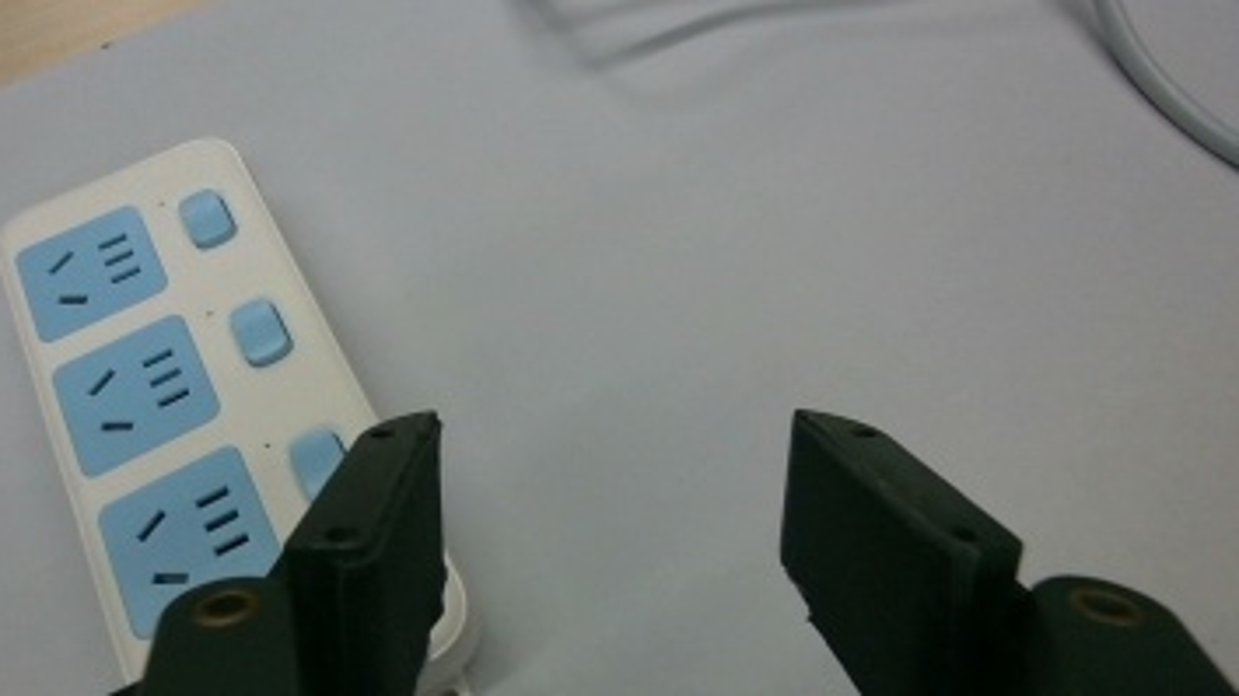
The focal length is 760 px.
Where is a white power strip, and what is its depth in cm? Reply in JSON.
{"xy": [141, 393], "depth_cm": 18.4}
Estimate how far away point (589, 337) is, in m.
0.221
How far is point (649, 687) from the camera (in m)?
0.179
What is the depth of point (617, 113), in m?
0.259
